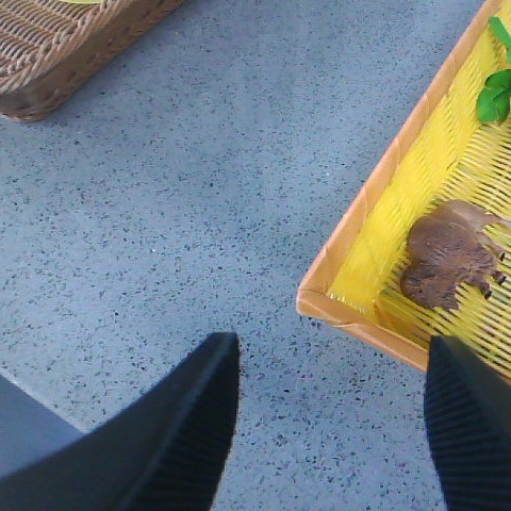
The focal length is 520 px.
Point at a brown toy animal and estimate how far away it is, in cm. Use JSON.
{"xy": [451, 252], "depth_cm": 31.3}
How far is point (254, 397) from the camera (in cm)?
30.2
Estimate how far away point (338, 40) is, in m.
0.455
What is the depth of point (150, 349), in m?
0.313
